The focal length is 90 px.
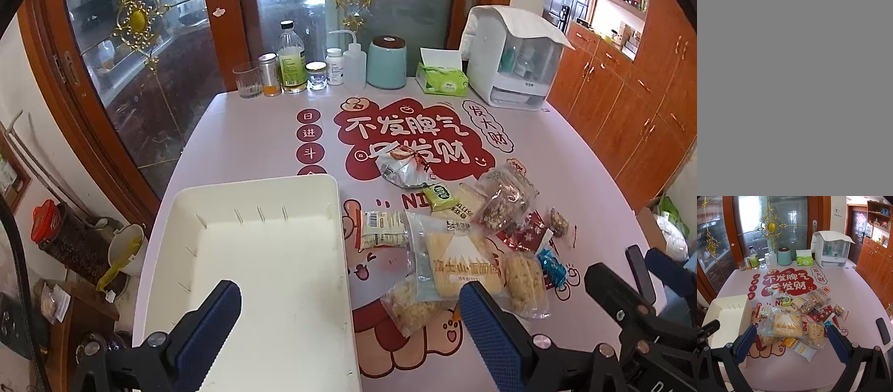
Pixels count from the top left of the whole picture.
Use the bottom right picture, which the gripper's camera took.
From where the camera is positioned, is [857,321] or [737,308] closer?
[857,321]

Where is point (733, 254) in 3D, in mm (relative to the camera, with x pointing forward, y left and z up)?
(639, 547, 368)

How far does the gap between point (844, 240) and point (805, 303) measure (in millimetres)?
542

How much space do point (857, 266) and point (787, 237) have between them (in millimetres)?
2066

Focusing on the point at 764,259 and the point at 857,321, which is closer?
the point at 857,321

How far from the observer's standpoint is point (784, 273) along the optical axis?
634mm

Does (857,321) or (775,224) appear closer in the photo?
(857,321)

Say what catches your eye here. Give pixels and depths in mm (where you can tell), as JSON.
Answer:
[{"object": "nut mix bag", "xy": [807, 307], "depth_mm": 369}, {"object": "silver pouch", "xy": [776, 291], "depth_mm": 438}, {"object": "large Mount Fuji bread bag", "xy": [786, 325], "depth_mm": 319}, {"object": "black phone", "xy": [882, 332]}]

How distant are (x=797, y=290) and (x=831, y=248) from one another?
411 millimetres

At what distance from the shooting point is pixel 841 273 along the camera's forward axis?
644 mm

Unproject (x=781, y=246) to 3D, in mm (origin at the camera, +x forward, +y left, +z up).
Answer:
(715, 115, 412)

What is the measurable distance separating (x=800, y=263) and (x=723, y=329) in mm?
674

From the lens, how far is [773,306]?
1.421ft

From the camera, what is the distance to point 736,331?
1.073 feet

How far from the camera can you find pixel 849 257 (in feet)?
9.012

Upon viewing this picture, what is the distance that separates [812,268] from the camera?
0.682 m

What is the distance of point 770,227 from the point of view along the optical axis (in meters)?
0.576

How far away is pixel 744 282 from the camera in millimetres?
584
